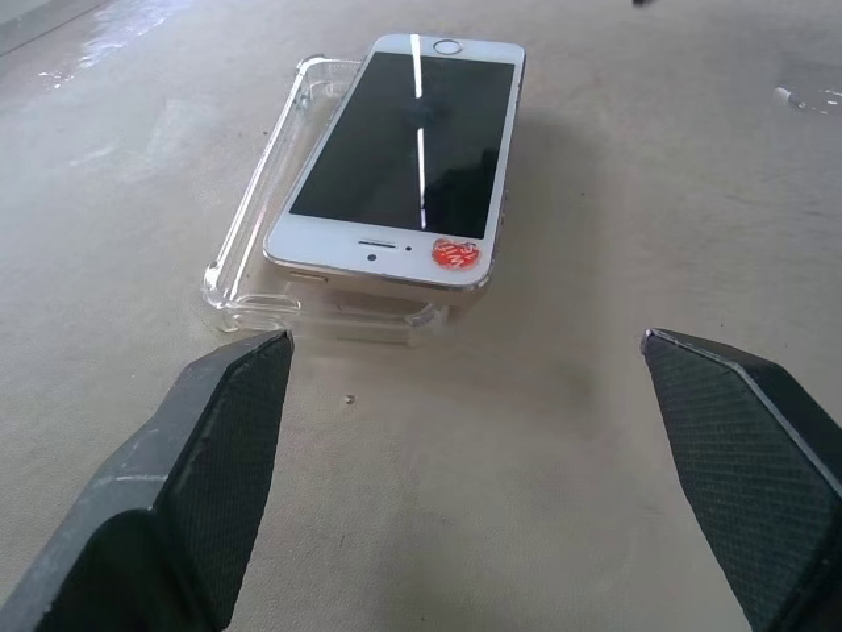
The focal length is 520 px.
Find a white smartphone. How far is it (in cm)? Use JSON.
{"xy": [361, 240], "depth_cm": 12.4}
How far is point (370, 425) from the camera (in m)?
0.115
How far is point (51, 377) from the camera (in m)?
0.120
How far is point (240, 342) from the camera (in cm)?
9.1
